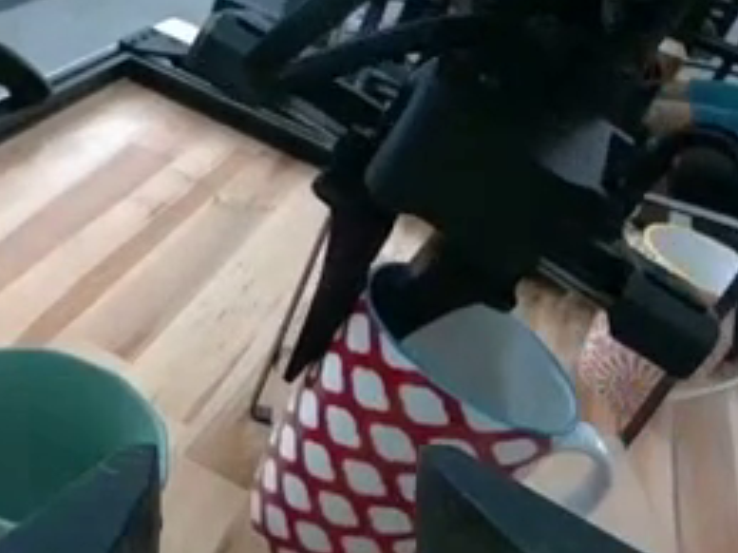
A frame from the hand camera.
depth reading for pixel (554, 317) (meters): 0.719
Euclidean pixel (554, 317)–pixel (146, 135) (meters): 0.342
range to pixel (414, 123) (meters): 0.248
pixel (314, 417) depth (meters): 0.325
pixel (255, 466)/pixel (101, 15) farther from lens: pixel (101, 15)
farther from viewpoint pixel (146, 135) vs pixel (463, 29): pixel (146, 135)
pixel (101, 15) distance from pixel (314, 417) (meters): 3.350
